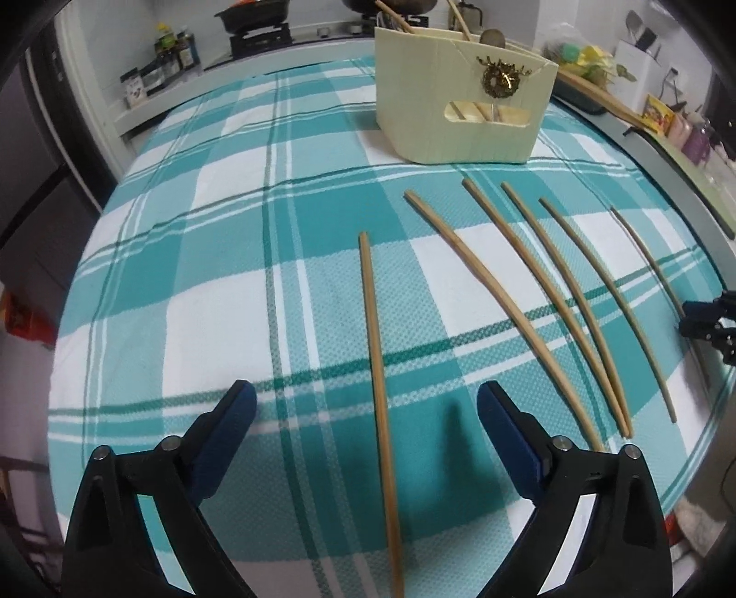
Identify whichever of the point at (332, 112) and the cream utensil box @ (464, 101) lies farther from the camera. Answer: The point at (332, 112)
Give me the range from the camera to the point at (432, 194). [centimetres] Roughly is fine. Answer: 21 centimetres
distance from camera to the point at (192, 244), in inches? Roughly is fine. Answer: 8 inches
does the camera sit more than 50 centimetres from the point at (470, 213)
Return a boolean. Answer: False
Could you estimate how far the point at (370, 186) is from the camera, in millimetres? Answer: 220 millimetres
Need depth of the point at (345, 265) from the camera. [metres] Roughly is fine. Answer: 0.18 metres
